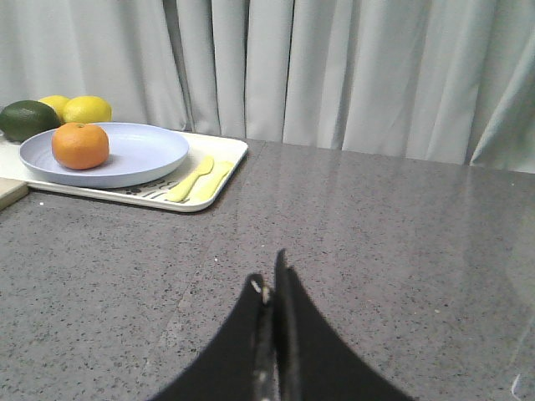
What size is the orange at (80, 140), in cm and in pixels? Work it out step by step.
Physical span ≈ 6.4 cm
Edge pixels: (80, 123), (80, 169)
Span in pixels = 169 - 123 = 46 px
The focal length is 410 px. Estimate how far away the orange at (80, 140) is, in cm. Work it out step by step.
Distance from the camera = focal length · physical span / span in pixels = 410 · 6.4 / 46 = 57.0 cm
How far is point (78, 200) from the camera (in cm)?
50.5
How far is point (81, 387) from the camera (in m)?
0.28
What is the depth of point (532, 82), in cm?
65.3
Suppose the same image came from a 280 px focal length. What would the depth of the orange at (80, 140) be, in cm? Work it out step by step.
Distance from the camera = focal length · physical span / span in pixels = 280 · 6.4 / 46 = 39.0 cm
